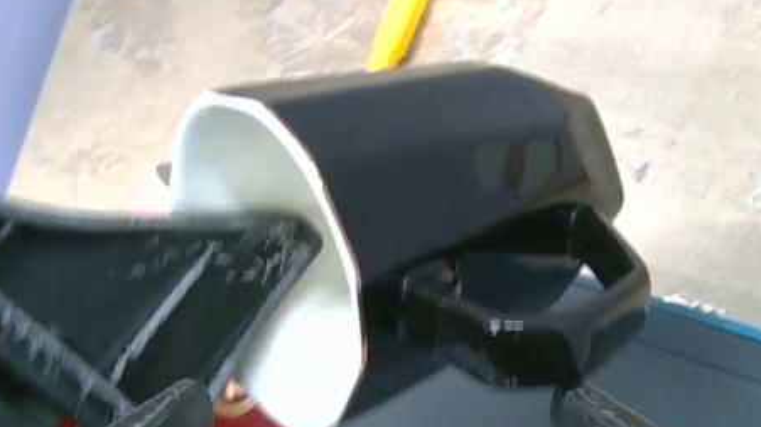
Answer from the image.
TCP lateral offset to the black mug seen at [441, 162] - 1.3 centimeters to the right.
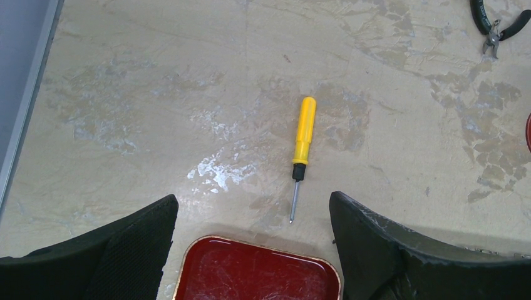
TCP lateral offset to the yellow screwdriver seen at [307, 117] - 5.2 centimeters to the right.
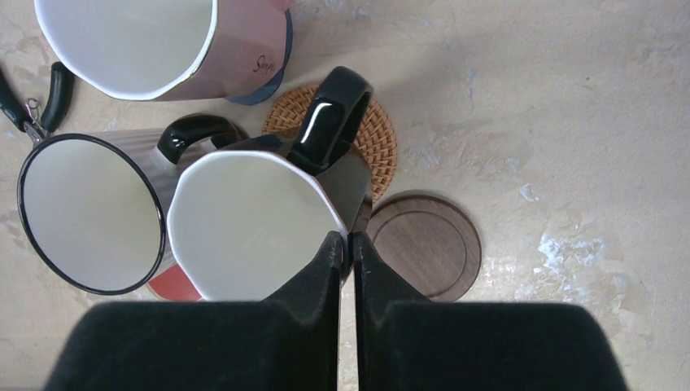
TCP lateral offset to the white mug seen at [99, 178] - 13.7 centimeters to the left.
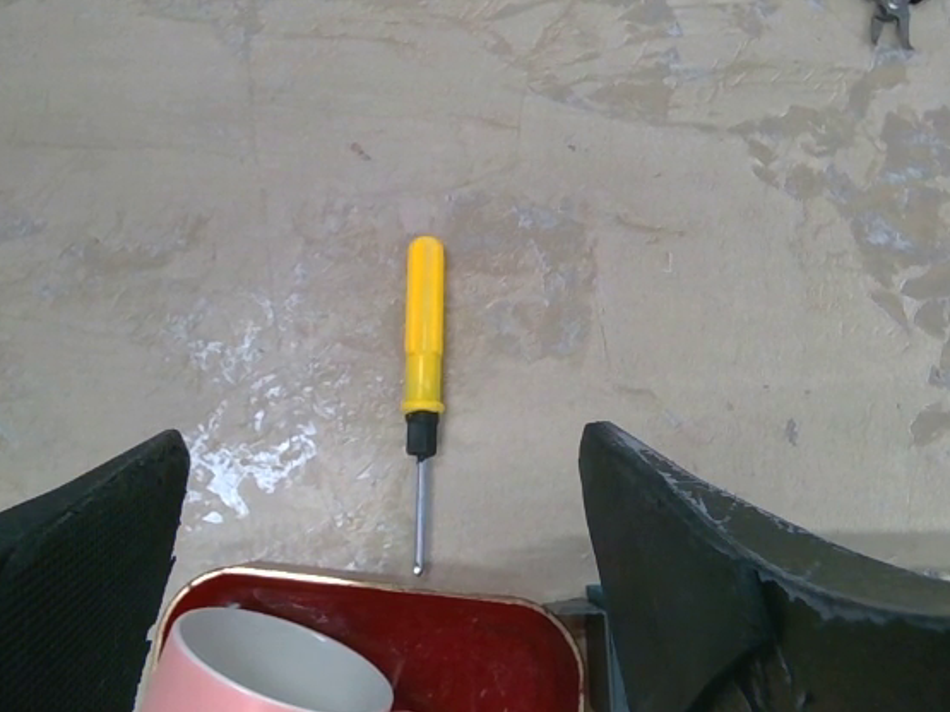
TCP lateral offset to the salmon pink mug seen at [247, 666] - 5.3 centimeters to the left.
